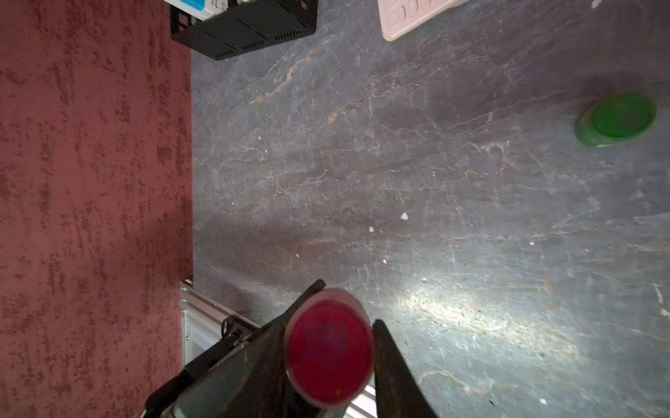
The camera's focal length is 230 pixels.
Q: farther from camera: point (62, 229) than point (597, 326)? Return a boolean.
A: True
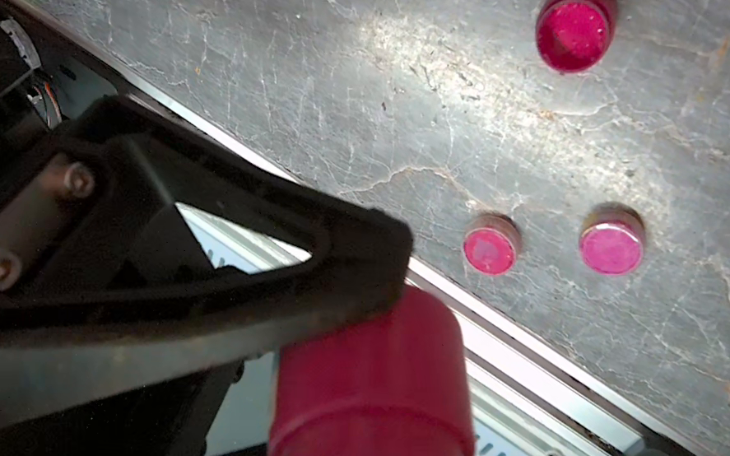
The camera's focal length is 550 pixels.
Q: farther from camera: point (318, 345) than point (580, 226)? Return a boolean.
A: False
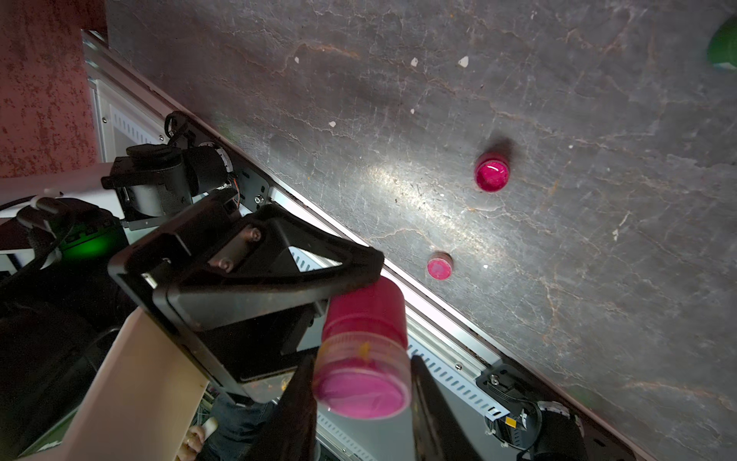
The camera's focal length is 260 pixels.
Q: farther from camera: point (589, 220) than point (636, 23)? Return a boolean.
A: True
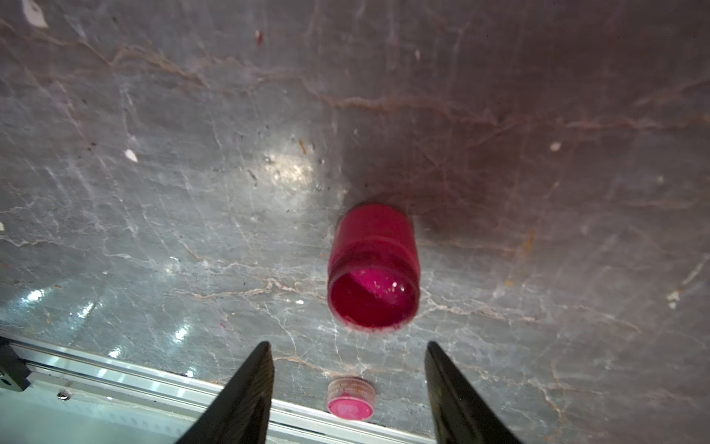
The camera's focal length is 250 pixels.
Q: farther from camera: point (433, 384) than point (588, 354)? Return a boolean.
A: False
